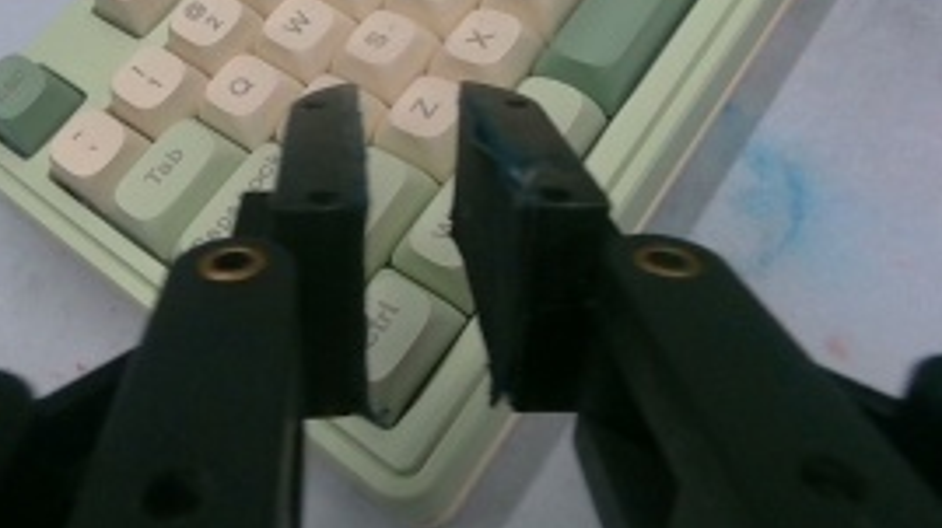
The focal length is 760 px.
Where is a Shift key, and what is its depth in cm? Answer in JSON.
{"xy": [169, 187], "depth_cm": 15.1}
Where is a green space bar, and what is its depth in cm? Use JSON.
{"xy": [607, 43], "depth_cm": 14.3}
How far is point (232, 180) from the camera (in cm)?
14.9
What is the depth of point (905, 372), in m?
0.128
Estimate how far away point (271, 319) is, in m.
0.070
